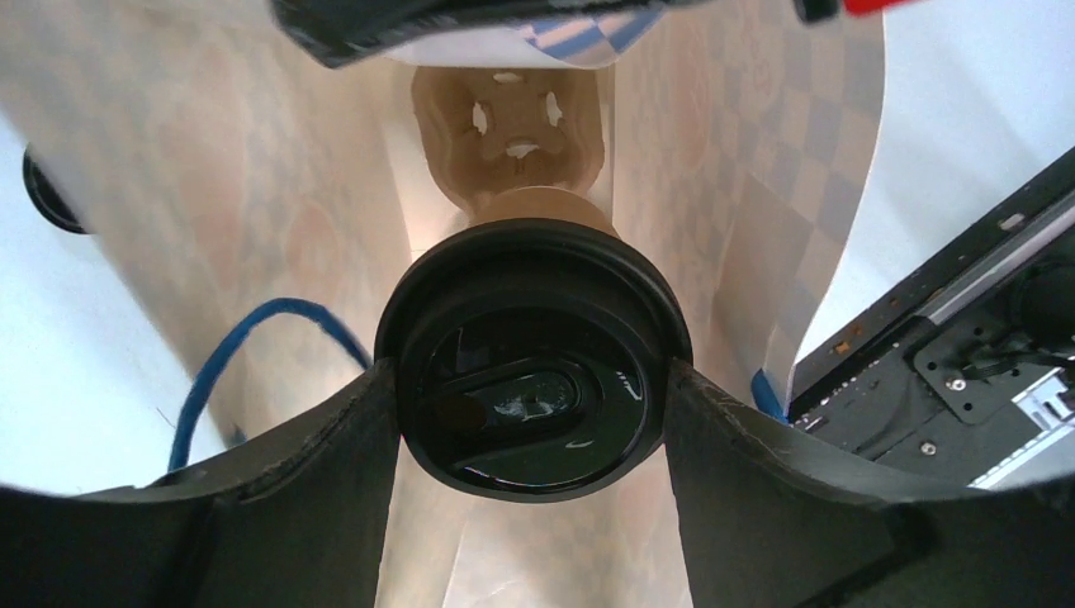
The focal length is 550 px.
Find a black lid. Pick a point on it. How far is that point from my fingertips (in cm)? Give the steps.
Where the fingertips would meet: at (534, 371), depth ≈ 14.9 cm
Black lid: at (531, 329), depth ≈ 13.5 cm
Ahead = object depth - fingertip depth = 13.5 - 14.9 = -1.4 cm
Right of the fingertips ≈ -0.1 cm
Down from the fingertips ≈ -1.2 cm
Straight-line distance = √(ahead² + right² + down²) = √((-1.4)² + (-0.1)² + (-1.2)²) = 1.8 cm
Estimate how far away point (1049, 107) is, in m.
0.389
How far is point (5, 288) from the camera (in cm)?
50.6
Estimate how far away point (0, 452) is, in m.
0.522
